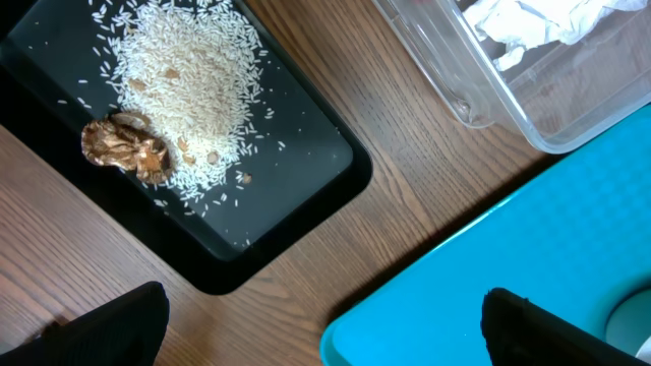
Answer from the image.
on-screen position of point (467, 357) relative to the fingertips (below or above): below
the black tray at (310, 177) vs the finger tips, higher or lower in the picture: higher
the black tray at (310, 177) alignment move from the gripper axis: left: 1.5 cm / down: 5.2 cm
